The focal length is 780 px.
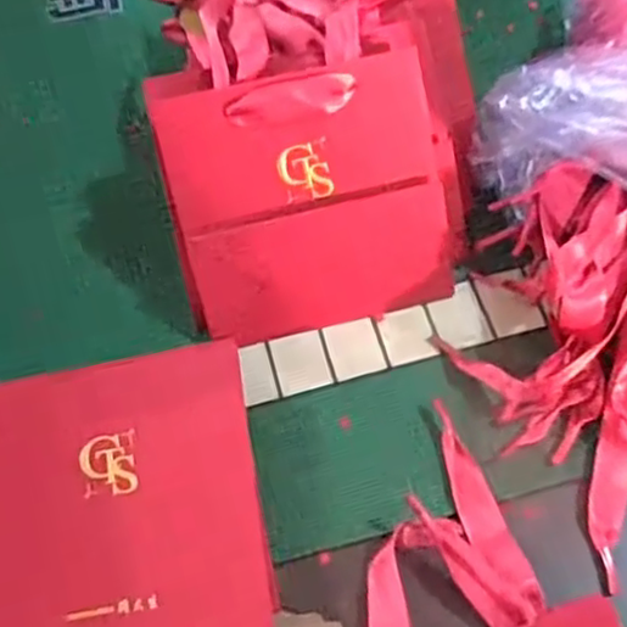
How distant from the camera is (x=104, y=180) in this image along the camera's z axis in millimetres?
503

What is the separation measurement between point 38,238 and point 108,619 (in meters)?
0.24

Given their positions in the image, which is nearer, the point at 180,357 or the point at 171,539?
the point at 171,539

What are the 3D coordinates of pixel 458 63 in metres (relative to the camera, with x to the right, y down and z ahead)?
(0.088, -0.151, 0.467)

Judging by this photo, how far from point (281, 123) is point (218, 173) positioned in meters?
0.04

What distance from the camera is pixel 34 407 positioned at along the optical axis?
398 millimetres

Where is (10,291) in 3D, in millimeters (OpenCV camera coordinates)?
(-182, -13, 467)

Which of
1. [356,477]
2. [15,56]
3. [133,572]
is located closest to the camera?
[133,572]

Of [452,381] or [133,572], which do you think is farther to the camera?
[452,381]

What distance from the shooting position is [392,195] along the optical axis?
0.42 meters

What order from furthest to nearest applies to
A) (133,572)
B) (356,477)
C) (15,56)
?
1. (15,56)
2. (356,477)
3. (133,572)

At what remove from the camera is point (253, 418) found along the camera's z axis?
0.42 meters

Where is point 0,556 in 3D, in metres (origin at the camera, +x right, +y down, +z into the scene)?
(-0.146, 0.114, 0.367)

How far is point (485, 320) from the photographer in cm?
43.8

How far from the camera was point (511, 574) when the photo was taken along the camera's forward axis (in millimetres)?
375

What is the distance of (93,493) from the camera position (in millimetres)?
381

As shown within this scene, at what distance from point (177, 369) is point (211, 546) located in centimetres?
9.2

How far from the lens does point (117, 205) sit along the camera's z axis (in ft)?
1.63

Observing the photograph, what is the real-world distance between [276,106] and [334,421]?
168 millimetres

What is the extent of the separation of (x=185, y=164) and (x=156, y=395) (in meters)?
0.12

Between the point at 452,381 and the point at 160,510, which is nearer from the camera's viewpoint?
the point at 160,510

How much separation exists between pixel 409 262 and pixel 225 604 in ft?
0.65

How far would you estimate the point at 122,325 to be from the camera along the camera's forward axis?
18.10 inches
